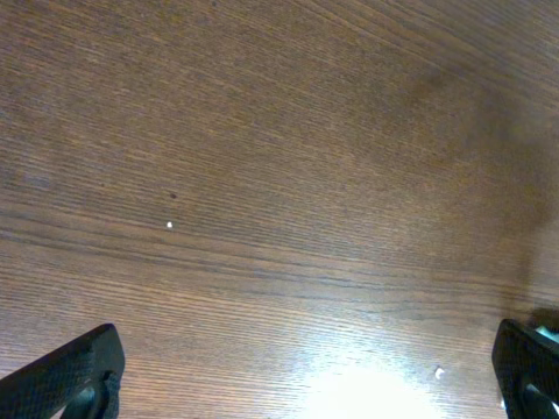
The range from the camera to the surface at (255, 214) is 9.0 in.
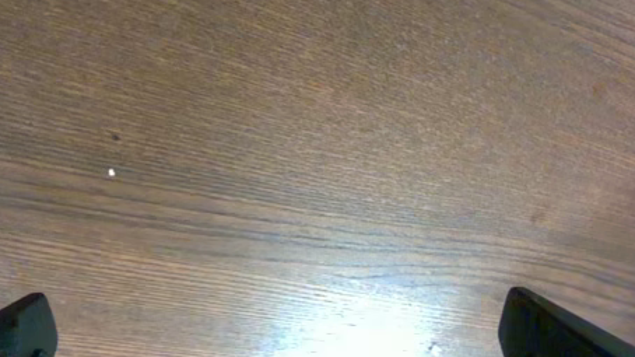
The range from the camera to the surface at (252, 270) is 9.5 in.
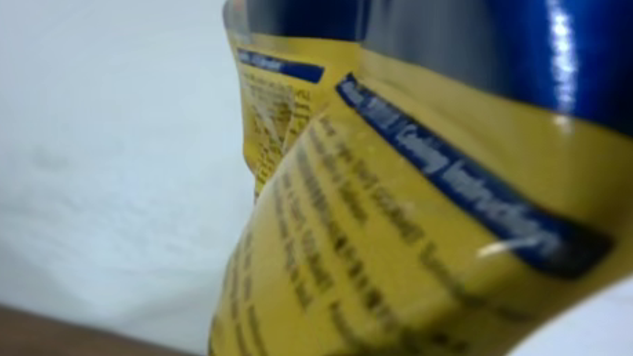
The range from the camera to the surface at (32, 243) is 16.2 in.
